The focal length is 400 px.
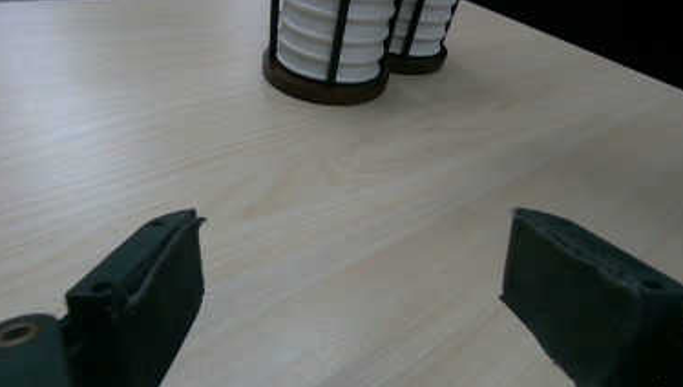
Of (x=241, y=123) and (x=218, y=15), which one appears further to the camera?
(x=218, y=15)

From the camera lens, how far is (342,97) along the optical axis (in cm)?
30.3

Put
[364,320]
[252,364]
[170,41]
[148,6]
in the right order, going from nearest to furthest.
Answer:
[252,364] < [364,320] < [170,41] < [148,6]

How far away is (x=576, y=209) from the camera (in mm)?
263

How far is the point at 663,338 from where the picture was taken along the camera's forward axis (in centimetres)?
6.6

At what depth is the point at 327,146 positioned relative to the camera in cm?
26.5

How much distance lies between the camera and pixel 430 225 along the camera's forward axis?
0.738 feet

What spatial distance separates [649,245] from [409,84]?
0.694ft

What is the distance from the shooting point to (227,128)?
0.260 metres

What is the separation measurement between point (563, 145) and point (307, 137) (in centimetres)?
20.7

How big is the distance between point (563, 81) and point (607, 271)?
1.399 feet

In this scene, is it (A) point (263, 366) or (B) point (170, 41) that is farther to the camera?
(B) point (170, 41)

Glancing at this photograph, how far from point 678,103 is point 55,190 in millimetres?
571

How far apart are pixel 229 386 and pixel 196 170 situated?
0.125m

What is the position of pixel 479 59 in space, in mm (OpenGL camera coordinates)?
(147, 144, -434)

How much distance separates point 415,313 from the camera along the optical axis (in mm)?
180

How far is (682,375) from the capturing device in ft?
0.212

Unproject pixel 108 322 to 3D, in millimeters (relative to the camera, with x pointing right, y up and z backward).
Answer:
(-37, -20, -61)

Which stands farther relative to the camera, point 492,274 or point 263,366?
point 492,274

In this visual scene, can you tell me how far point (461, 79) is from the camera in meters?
0.387

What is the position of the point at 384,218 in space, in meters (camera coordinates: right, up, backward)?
(0.024, -0.014, -0.222)

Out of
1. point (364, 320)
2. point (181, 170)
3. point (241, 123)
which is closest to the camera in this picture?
point (364, 320)

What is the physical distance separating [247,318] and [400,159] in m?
0.151
